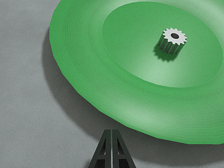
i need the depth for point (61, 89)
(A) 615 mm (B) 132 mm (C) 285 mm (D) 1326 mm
(B) 132 mm

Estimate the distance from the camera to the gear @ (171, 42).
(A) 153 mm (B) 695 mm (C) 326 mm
(A) 153 mm

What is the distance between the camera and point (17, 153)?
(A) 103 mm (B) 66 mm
(A) 103 mm

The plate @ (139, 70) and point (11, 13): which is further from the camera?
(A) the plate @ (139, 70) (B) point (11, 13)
(B) point (11, 13)

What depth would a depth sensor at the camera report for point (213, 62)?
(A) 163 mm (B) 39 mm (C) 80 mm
(A) 163 mm

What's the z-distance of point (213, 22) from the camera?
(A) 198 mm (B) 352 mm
(A) 198 mm

